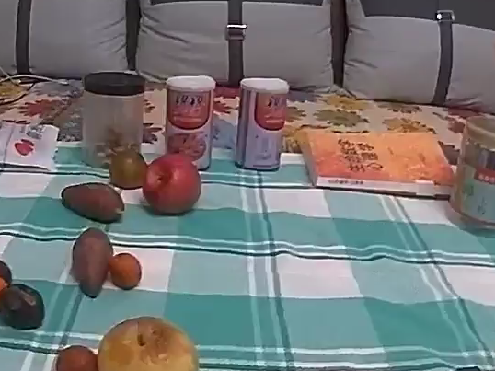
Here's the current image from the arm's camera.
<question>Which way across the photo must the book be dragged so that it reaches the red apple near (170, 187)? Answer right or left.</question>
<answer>left</answer>
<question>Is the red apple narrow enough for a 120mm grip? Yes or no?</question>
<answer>Yes.</answer>
